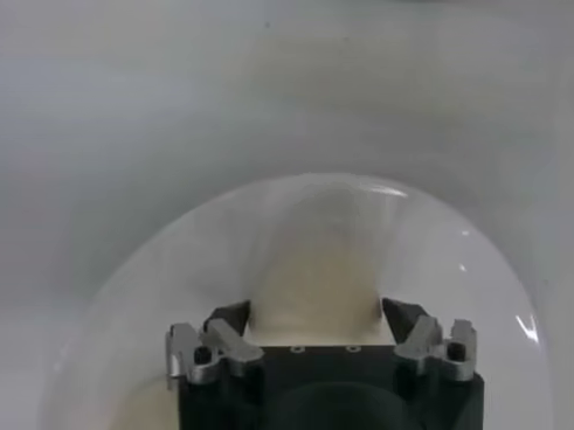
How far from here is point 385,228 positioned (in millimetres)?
243

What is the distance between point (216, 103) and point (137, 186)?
6.7cm

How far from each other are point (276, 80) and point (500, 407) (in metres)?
0.272

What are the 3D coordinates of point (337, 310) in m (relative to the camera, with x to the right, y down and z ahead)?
(0.031, 0.059, 0.236)

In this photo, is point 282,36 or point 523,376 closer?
point 282,36

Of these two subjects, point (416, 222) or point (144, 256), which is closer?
point (144, 256)

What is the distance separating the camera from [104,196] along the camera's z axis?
0.219m

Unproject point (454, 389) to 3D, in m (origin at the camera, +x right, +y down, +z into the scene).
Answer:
(0.061, 0.064, 0.138)

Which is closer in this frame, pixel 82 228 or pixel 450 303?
pixel 82 228

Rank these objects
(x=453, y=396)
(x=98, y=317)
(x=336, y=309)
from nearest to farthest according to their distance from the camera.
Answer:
1. (x=453, y=396)
2. (x=98, y=317)
3. (x=336, y=309)

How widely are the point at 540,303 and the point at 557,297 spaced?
0.60 inches

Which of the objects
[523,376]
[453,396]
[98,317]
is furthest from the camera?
[523,376]

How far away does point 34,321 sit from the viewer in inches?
8.34

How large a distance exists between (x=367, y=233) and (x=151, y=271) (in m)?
0.130

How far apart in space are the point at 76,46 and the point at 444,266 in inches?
10.20

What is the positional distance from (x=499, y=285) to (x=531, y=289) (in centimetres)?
3.2

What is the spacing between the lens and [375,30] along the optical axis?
0.250 m

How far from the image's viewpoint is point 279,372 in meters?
0.145

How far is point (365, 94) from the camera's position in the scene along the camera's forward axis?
0.815 ft

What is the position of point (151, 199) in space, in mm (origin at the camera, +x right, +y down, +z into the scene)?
(-78, -9, 224)

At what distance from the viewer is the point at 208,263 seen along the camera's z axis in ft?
0.733

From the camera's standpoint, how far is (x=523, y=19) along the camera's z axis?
271 millimetres

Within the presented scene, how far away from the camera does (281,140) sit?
238 mm
